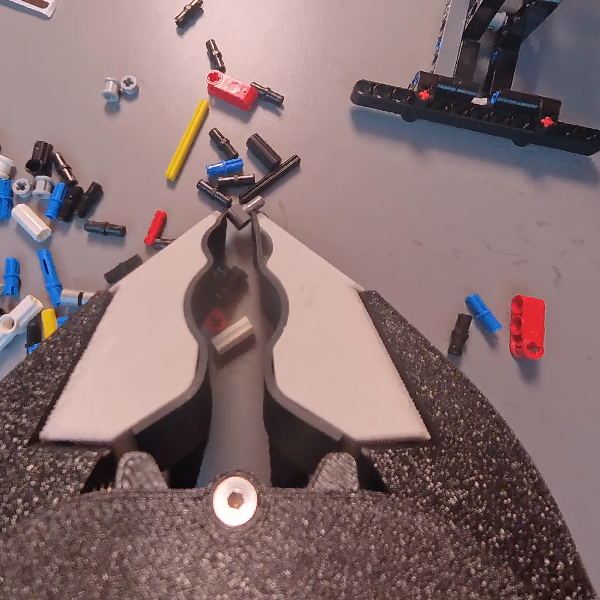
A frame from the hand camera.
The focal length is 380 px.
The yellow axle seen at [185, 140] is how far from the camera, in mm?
The camera is 152 millimetres from the yellow axle seen at [185, 140].
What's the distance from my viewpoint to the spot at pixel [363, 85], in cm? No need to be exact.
Somewhere near 16 centimetres.
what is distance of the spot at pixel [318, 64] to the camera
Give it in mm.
Estimated at 169 millimetres.
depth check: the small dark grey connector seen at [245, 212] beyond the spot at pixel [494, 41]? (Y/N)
N
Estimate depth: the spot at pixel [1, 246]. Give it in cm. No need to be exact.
That's 14 centimetres.
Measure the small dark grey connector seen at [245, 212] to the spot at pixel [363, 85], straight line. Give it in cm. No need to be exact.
Approximately 8 centimetres.
